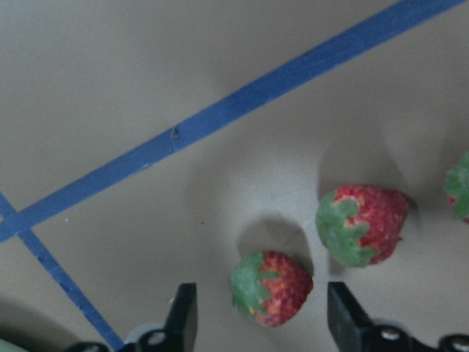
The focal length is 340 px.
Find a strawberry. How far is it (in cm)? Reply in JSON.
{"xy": [271, 286], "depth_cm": 14.0}
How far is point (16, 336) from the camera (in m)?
0.203
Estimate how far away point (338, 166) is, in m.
0.138
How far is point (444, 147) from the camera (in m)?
0.129
